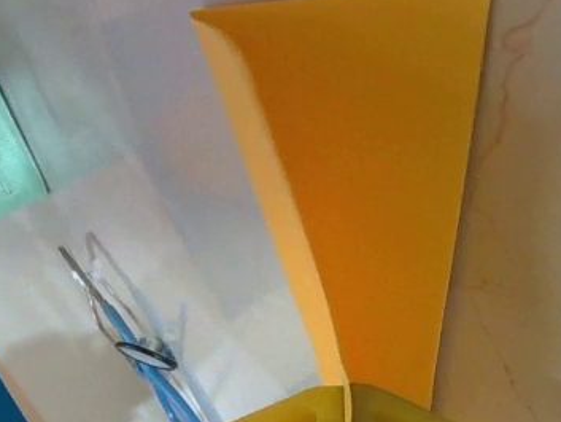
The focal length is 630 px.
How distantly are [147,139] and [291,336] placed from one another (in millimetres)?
91

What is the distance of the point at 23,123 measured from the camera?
0.528 meters

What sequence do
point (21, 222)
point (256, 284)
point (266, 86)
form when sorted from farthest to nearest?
point (21, 222) → point (256, 284) → point (266, 86)

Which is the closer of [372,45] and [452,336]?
[372,45]

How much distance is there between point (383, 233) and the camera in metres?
0.100

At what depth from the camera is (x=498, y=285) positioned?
100 millimetres

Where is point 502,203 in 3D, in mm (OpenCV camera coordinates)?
(33, -1, 89)

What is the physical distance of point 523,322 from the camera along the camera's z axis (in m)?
0.098

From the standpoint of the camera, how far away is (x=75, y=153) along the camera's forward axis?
0.384 meters

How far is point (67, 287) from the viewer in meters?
0.743

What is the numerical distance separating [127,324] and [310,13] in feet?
1.623

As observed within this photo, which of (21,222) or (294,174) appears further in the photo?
(21,222)

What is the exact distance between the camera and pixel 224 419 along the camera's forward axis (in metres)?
0.402

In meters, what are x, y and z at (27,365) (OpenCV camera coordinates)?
(-0.278, 0.171, 0.721)

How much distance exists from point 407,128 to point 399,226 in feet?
0.060

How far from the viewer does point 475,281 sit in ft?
0.341

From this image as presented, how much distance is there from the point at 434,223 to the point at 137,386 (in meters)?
0.728

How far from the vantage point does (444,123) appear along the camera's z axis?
86 mm

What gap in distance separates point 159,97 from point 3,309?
1.961ft

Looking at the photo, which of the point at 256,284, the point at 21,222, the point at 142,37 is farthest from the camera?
the point at 21,222

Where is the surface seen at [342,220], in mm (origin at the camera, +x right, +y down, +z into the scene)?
(10, 1, 100)

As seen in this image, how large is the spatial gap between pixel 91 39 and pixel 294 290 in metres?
0.123

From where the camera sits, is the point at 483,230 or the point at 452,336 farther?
the point at 452,336
